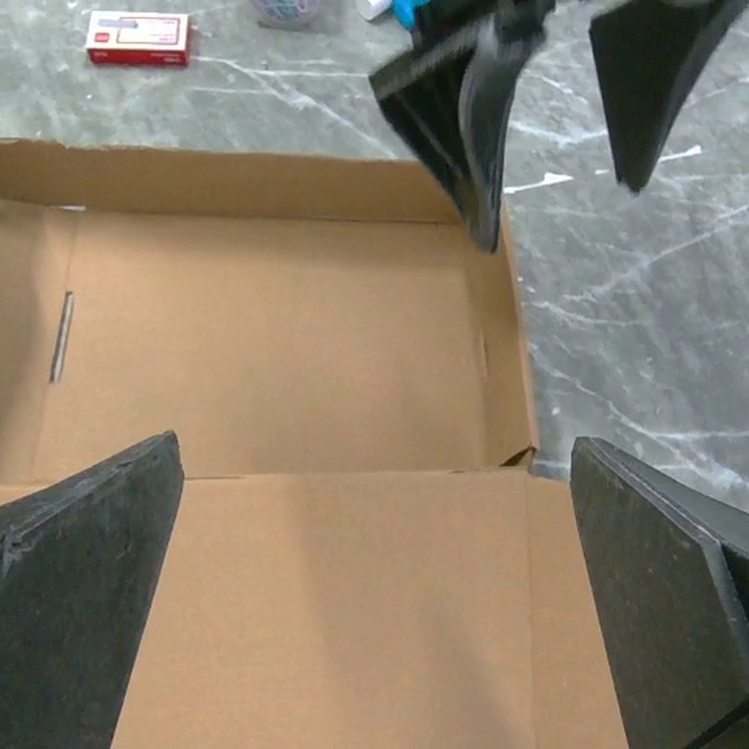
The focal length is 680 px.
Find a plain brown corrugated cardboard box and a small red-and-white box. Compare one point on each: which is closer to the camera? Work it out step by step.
Plain brown corrugated cardboard box: at (250, 300), depth ≈ 42.0 cm
Small red-and-white box: at (130, 38), depth ≈ 48.1 cm
Comparison: 42.0 < 48.1
Closer: plain brown corrugated cardboard box
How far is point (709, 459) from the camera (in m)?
0.410
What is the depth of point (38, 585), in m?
0.091
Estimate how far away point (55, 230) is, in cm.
42.6
